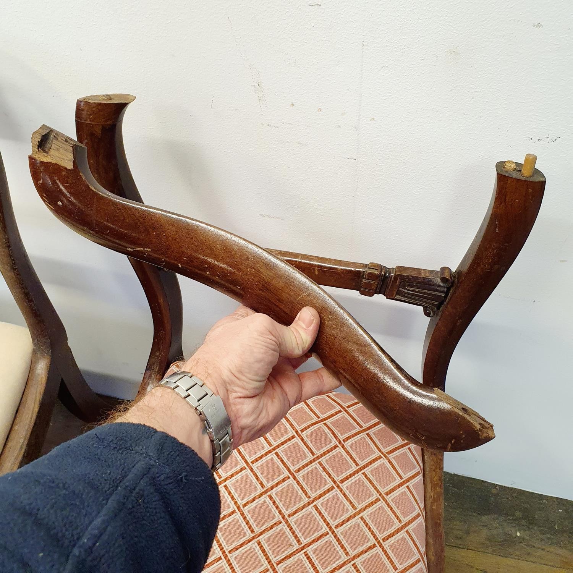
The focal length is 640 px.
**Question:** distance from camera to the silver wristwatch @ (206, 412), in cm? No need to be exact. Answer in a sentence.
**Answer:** In camera coordinates, the silver wristwatch @ (206, 412) has a depth of 44 cm.

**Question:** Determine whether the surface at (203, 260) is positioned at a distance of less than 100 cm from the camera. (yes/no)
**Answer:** Yes.

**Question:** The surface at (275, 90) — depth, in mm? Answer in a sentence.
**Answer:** The distance from the camera to the surface at (275, 90) is 489 mm.

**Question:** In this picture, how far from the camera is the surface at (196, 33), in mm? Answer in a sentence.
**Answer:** The camera is separated from the surface at (196, 33) by 478 mm.

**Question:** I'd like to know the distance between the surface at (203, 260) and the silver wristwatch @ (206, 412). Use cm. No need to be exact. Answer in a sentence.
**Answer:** A straight line from the surface at (203, 260) to the silver wristwatch @ (206, 412) would be 10 cm long.

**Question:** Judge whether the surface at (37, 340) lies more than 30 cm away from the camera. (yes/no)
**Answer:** Yes.

